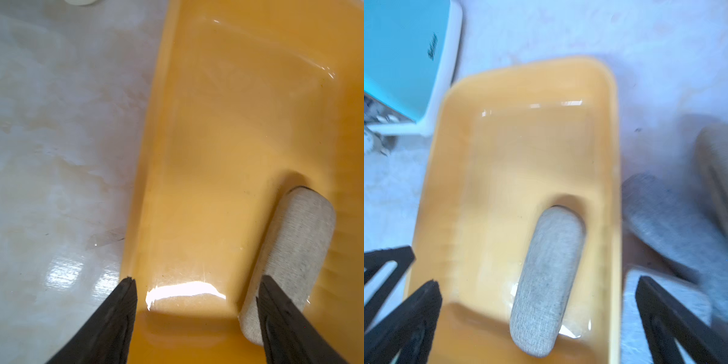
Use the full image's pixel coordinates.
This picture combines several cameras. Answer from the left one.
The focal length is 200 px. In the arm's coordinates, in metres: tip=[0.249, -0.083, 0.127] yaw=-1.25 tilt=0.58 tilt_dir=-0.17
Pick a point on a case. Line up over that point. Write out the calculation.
Case: at (294, 240)
Where the gripper would land: (160, 235)
Offset right in the image ≈ 0.128 m
Offset up in the image ≈ -0.007 m
Image right, in the arm's axes = (cos(yaw), sin(yaw)) = (cos(-1.25), sin(-1.25)) = (0.315, -0.949)
Image up, in the arm's axes = (-sin(yaw), cos(yaw)) = (0.949, 0.315)
Move = offset right * image right + offset up * image up = 0.128 * (0.315, -0.949) + (-0.007) * (0.949, 0.315) = (0.034, -0.124) m
Goal = tip + move = (0.249, -0.083) + (0.034, -0.124) = (0.283, -0.207) m
Length of the move = sqrt(0.034^2 + (-0.124)^2) = 0.129 m
Lined up before the move (within 0.02 m)? 0.129 >= 0.02, so no
